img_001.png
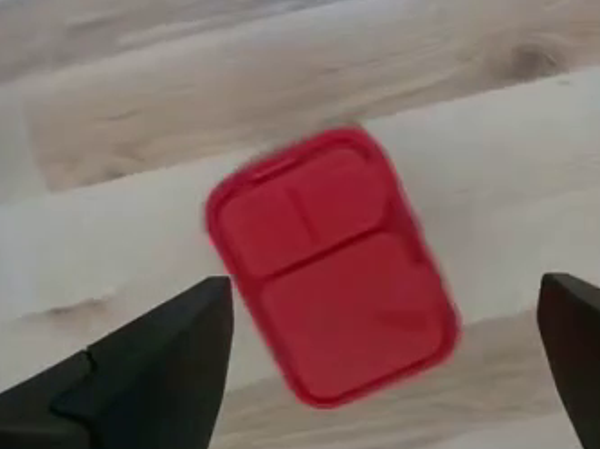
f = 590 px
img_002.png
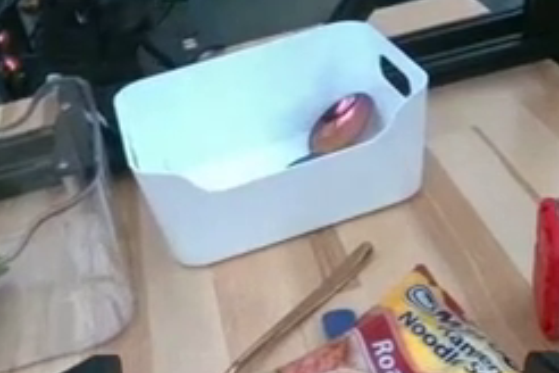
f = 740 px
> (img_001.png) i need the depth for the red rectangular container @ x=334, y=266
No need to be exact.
14 centimetres
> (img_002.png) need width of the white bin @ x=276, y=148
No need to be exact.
19 centimetres
